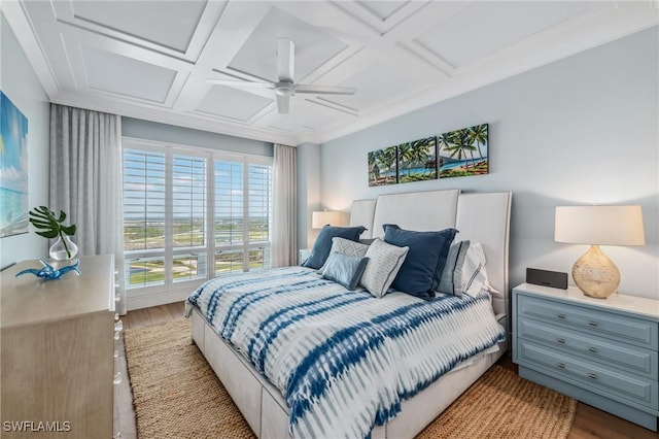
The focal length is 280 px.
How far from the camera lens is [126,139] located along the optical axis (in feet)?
11.8

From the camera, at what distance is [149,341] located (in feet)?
8.98

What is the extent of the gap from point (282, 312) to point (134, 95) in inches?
124

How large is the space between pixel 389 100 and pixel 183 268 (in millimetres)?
3645

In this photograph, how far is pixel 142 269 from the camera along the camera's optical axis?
12.4 ft

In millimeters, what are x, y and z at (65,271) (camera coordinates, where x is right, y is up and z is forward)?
(-1442, -284, 1518)

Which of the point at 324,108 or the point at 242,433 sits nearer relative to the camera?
the point at 242,433

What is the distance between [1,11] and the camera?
1.73 metres

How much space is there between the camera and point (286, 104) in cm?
257

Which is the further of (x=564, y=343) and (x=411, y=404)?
(x=564, y=343)

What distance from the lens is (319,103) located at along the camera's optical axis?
11.2 ft

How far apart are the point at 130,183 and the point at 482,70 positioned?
427 centimetres

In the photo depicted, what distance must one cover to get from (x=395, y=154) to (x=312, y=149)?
1787 mm

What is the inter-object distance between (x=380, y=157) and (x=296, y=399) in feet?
10.2

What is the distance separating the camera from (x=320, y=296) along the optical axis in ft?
6.66

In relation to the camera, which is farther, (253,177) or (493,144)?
(253,177)

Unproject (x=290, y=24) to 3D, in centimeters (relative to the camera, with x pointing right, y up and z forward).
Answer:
(-28, 141, 201)

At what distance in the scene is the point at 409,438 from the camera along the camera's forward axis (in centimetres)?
152

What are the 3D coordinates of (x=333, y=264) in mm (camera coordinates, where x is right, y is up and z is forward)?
(33, -404, 2510)

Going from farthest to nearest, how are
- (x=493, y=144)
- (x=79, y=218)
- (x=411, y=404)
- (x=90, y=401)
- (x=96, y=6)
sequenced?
(x=79, y=218)
(x=493, y=144)
(x=96, y=6)
(x=411, y=404)
(x=90, y=401)

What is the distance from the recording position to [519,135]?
8.22 feet

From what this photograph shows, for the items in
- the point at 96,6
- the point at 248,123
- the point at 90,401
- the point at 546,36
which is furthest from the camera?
the point at 248,123

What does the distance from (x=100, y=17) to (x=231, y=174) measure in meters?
2.60
